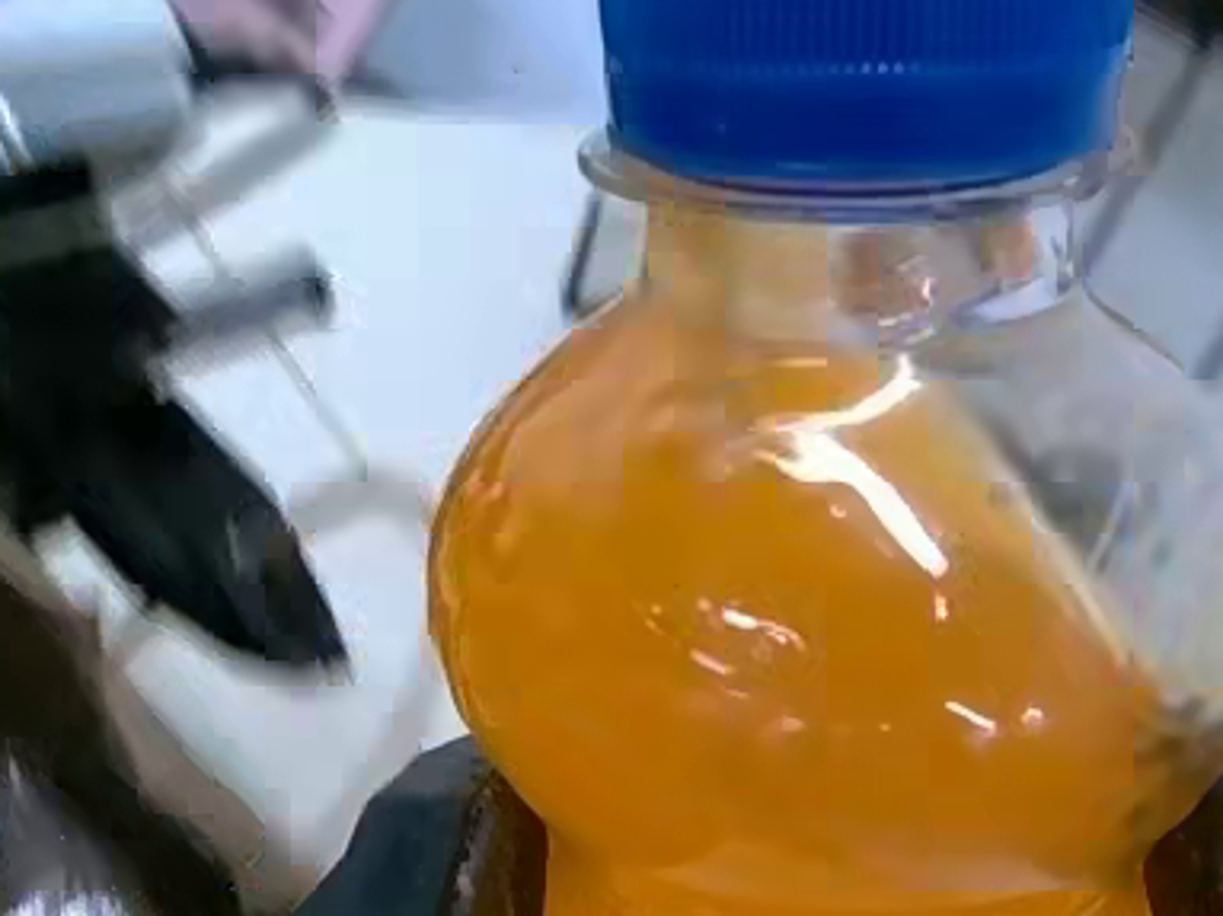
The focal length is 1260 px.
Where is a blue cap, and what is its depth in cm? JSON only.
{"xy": [812, 27], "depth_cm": 6.0}
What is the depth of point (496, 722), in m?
0.080
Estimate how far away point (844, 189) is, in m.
0.064
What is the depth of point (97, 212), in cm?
23.6
